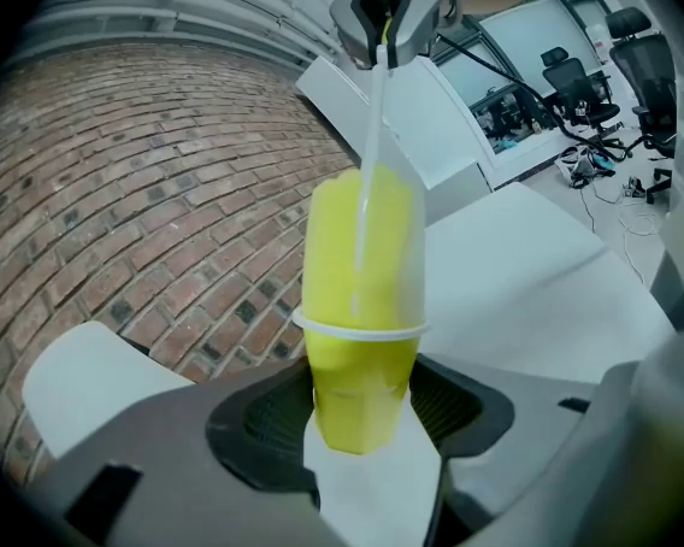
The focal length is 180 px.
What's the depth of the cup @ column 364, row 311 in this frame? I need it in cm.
6.7 centimeters
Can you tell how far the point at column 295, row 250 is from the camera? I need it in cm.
54.4 centimeters
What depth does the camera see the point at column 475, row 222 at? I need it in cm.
43.9 centimeters
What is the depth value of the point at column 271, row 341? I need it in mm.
396 millimeters
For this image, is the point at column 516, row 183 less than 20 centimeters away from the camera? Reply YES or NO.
NO
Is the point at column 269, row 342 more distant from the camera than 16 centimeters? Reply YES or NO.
YES
